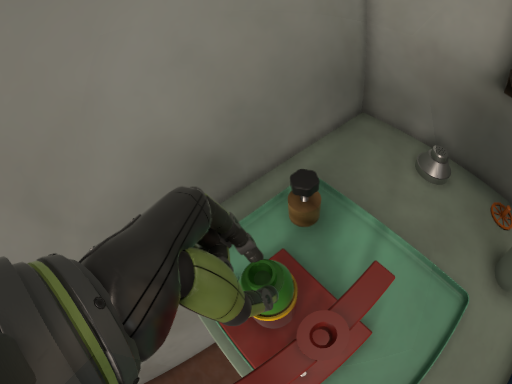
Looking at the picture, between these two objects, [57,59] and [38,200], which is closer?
[57,59]

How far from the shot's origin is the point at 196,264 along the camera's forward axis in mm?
93

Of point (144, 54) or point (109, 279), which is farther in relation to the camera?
point (144, 54)

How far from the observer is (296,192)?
31.4 cm

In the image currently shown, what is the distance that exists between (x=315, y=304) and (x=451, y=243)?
0.262 metres

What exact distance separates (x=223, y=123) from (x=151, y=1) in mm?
208

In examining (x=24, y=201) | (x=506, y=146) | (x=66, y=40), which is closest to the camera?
(x=66, y=40)

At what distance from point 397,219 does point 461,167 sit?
0.261m

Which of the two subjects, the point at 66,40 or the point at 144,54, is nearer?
the point at 66,40

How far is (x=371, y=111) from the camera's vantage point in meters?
0.548

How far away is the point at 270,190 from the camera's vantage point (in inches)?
16.91

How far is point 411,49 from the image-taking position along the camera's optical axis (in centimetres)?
35.0

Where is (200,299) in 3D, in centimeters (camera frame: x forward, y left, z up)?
(9.2, 2.4, -4.7)

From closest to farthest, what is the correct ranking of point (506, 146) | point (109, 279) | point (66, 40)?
point (109, 279), point (66, 40), point (506, 146)

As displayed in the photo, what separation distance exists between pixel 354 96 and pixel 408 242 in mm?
386

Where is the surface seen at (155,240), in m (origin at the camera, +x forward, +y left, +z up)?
(0.084, 0.039, -0.019)

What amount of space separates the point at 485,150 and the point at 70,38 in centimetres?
71.1

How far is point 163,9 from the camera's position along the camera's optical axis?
193 millimetres

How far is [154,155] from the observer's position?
0.300 m

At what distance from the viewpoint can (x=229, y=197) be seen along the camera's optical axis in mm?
434

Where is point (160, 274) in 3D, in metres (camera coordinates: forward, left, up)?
(0.075, 0.034, -0.030)

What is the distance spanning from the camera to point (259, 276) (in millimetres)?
192

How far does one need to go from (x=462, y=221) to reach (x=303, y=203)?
31.5 centimetres
